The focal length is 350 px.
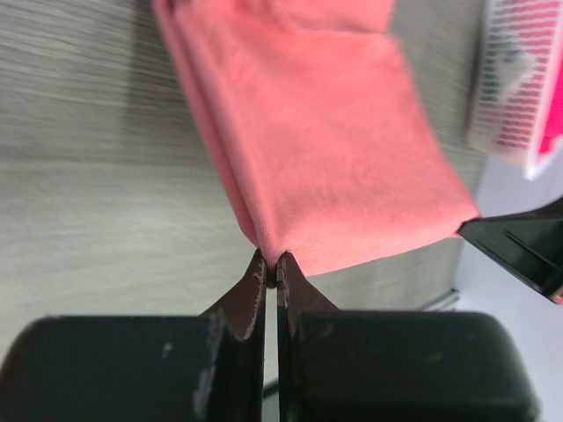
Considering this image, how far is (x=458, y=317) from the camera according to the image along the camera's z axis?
3.4 centimetres

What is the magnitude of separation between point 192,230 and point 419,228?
166mm

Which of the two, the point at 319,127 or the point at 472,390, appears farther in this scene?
the point at 319,127

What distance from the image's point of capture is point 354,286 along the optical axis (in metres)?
0.449

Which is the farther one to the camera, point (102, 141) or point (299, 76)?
point (299, 76)

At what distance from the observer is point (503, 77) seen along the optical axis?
0.487 meters

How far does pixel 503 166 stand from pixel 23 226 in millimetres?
792

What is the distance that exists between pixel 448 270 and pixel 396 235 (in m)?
0.550

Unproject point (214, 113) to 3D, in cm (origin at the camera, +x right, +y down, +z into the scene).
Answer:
(-3.6, -5.2, 18.2)

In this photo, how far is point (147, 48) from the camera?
0.204 metres

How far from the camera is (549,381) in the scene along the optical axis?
657mm

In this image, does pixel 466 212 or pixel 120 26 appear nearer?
pixel 120 26

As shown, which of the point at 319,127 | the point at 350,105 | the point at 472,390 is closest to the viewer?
the point at 472,390

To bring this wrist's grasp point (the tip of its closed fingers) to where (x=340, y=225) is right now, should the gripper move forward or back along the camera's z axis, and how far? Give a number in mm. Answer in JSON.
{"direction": "forward", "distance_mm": 49}

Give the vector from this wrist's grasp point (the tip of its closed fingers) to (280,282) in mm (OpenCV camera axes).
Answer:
(3, 3, -46)

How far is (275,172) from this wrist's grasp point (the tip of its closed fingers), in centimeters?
6.1

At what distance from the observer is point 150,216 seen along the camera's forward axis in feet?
0.761

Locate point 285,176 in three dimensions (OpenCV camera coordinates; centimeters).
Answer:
(0.2, -2.1, 19.7)

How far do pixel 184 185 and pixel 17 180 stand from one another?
95 millimetres

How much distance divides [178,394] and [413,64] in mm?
460

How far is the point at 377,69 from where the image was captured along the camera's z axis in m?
0.311

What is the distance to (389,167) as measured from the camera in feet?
0.859

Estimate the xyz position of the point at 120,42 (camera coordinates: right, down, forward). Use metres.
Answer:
(-0.091, -0.096, 0.193)

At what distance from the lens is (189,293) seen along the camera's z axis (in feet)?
0.884

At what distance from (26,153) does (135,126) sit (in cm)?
5.9

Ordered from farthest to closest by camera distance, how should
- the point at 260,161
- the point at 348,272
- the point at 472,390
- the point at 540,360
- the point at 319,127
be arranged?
1. the point at 540,360
2. the point at 348,272
3. the point at 319,127
4. the point at 260,161
5. the point at 472,390

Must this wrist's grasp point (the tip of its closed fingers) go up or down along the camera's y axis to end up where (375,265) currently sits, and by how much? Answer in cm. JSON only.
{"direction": "down", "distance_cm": 5.5}
